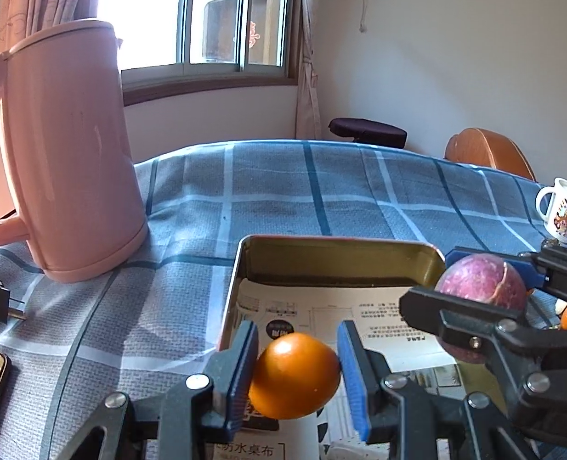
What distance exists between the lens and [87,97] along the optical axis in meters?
0.173

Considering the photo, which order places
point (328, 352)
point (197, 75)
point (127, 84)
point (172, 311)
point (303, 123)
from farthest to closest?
1. point (303, 123)
2. point (197, 75)
3. point (127, 84)
4. point (172, 311)
5. point (328, 352)

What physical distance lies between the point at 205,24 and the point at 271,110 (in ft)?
2.784

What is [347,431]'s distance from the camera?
11.9 cm

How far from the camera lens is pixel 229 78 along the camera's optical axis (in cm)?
140.4

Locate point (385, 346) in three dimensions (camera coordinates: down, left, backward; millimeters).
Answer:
(78, -69, -169)

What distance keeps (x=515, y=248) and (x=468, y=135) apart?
4.958 feet

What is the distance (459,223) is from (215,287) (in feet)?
1.031

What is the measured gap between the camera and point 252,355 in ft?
0.325

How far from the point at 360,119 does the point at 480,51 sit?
1.293 metres

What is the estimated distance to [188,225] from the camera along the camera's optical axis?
28.6cm

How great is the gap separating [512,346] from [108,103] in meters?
0.305

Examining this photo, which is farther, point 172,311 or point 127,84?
point 127,84

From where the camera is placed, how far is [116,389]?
128 millimetres

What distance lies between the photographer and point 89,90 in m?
0.173

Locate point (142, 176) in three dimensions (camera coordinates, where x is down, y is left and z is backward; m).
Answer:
(-0.075, 0.190, -0.342)

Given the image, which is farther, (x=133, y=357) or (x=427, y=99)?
(x=427, y=99)

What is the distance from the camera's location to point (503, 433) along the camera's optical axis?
0.133 ft

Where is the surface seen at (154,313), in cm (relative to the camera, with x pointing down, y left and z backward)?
(6.0, 9.7, -18.7)

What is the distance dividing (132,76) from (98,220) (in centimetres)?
104.1

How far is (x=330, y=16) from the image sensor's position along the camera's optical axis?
77.58 inches

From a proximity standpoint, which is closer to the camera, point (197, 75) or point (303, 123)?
point (197, 75)

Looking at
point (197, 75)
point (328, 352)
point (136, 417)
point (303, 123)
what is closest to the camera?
point (136, 417)
